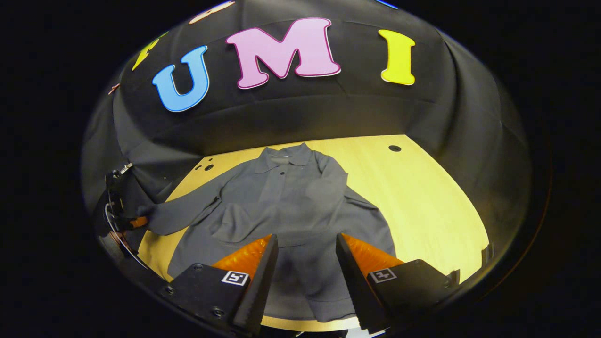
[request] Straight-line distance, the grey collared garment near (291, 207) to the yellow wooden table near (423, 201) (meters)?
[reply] Roughly 0.341 m.
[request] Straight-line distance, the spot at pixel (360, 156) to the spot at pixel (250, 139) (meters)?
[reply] Roughly 0.475 m.
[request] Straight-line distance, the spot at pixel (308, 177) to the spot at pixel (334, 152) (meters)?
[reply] Roughly 0.168 m.
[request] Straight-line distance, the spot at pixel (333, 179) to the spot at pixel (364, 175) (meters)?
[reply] Roughly 0.131 m.
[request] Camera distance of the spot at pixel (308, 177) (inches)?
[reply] Roughly 18.2 in.
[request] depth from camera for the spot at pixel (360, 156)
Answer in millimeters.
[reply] Roughly 508 mm.
